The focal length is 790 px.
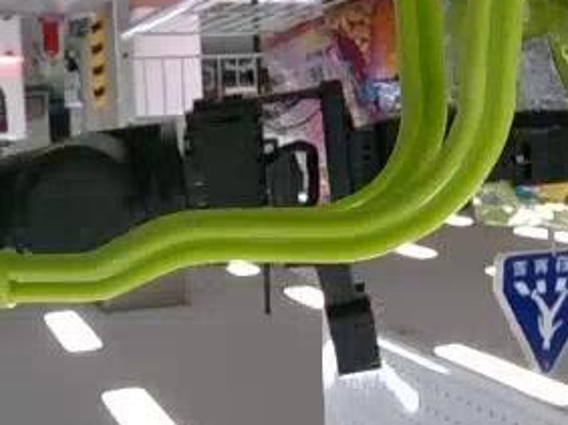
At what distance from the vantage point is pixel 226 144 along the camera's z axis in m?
0.464

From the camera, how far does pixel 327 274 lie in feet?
1.588

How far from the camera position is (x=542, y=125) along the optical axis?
44.6 cm

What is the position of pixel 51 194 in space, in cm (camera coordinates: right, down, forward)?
(-12.8, -1.0, 42.5)

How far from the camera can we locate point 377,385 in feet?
3.051

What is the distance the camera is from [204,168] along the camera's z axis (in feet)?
1.518

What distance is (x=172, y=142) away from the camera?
467 mm

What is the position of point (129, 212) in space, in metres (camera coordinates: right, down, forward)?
(-0.087, 0.000, 0.441)

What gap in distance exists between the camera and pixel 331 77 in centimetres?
83.0

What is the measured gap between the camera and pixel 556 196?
2.062 ft

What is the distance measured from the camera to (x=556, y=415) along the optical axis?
68.8 cm

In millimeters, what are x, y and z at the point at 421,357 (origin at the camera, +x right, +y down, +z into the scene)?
(141, 153, 846)
